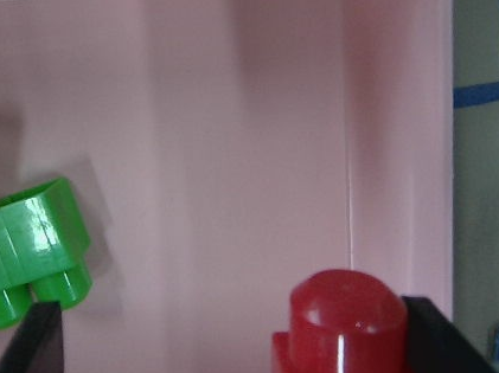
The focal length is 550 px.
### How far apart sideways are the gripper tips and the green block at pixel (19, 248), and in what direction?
It's 8.9 cm left.

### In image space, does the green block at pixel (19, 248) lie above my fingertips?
Yes.

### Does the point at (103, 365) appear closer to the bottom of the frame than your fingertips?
Yes.

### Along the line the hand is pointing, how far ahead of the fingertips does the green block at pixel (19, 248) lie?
9.0 cm along the approach axis.

